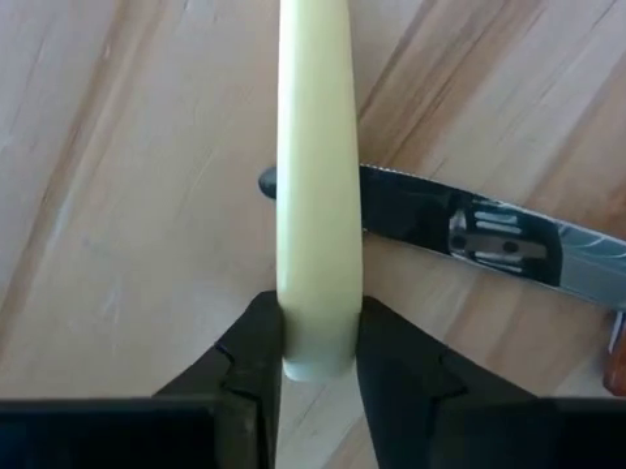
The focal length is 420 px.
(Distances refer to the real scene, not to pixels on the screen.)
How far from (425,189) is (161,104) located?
0.057 m

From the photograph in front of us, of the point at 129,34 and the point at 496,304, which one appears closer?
the point at 129,34

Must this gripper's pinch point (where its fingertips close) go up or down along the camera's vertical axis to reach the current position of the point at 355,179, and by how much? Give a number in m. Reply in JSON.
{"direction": "up", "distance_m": 0.031}

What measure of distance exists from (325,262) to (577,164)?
2.18 inches

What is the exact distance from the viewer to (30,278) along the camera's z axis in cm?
9.7

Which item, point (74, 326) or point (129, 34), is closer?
point (129, 34)

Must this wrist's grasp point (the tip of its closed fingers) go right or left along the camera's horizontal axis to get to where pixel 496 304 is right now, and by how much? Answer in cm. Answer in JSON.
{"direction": "right", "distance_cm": 4.1}

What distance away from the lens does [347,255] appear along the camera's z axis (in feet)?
0.291

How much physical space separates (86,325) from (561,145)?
0.115m

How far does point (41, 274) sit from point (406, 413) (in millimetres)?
88

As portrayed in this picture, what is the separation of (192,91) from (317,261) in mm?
43

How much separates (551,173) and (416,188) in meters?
0.028

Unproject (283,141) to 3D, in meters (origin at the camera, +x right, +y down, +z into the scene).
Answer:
(-0.006, -0.018, 0.084)

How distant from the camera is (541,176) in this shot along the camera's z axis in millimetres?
91

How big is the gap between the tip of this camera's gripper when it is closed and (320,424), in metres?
0.031

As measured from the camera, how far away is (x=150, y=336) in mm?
103

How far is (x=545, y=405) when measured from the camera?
0.134 feet

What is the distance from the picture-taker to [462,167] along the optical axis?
90 mm

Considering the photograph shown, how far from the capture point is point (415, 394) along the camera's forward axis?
2.69 inches

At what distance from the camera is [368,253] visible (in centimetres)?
9.6

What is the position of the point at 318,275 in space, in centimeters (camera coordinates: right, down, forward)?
(0.1, 0.9, 8.8)

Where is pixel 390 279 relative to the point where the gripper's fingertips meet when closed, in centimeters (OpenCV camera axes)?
(1.6, -1.0, -1.1)

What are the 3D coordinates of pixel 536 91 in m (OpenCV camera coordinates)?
(0.043, -0.028, 0.085)

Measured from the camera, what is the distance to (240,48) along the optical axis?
0.267 ft
